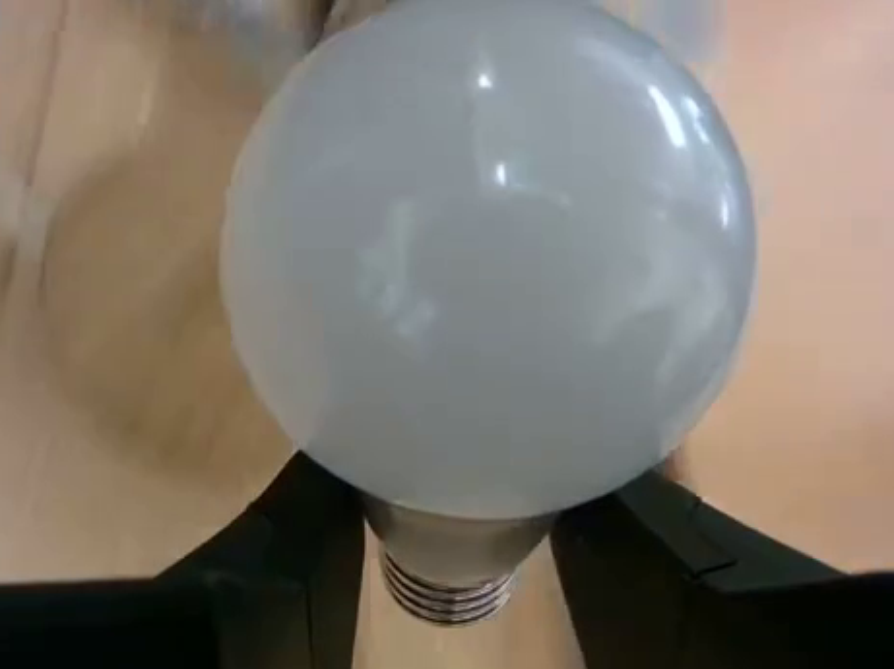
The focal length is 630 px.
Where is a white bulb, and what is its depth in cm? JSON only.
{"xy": [487, 235], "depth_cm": 6.4}
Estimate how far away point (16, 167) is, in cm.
26.5
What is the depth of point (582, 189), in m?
0.064
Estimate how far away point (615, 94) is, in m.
0.066
